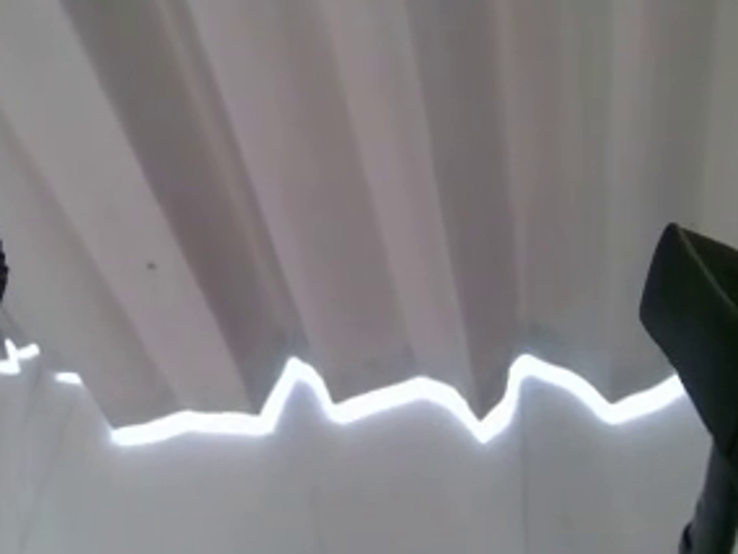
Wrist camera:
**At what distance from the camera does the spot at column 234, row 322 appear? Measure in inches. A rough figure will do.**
Roughly 47 inches

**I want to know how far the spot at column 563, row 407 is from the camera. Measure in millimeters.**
Roughly 1239 millimeters

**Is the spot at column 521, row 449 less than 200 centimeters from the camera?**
Yes

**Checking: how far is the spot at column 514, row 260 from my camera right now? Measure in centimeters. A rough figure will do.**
Roughly 113 centimeters

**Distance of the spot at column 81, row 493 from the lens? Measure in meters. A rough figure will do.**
Roughly 1.27 meters

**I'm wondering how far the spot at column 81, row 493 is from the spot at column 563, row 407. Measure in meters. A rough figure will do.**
Roughly 0.74 meters

